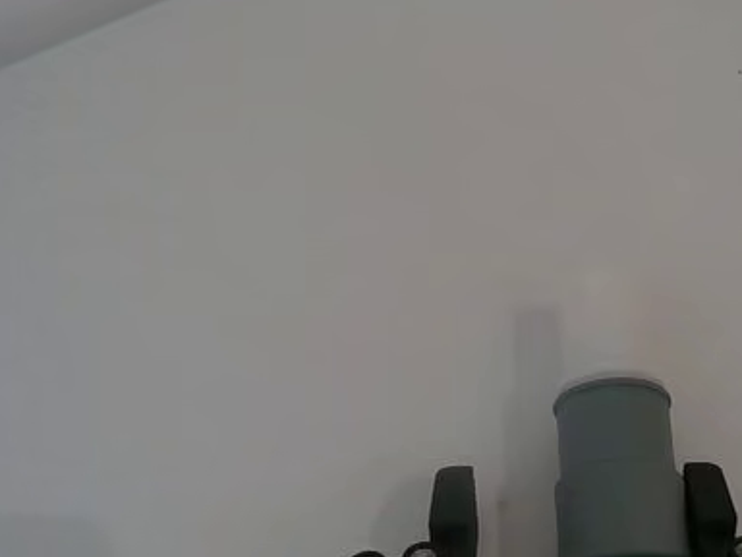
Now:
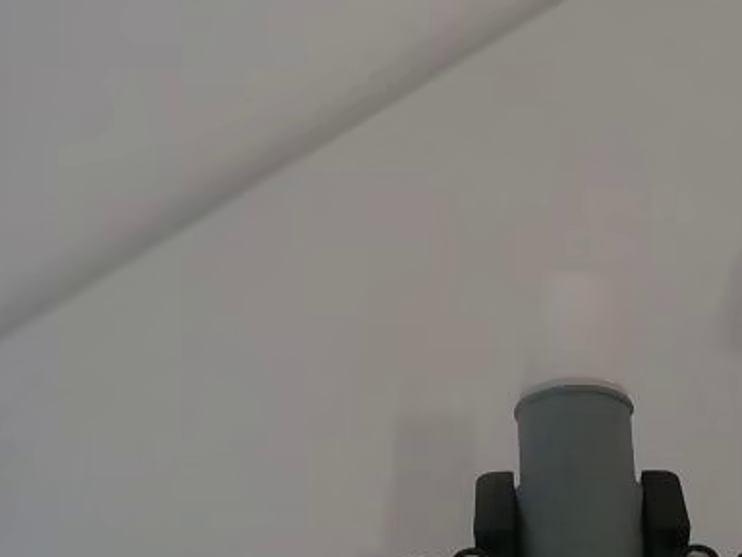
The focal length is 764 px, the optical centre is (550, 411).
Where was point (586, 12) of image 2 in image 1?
out of view
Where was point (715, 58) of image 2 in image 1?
out of view
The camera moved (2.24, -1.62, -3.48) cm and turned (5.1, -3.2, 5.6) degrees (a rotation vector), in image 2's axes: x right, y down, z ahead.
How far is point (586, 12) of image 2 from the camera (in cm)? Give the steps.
Same point in image 1: out of view, so can't triangulate
Estimated depth ≈ 28.1 cm
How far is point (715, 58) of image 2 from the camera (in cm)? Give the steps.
Same point in image 1: out of view, so can't triangulate
Estimated depth ≈ 27.0 cm
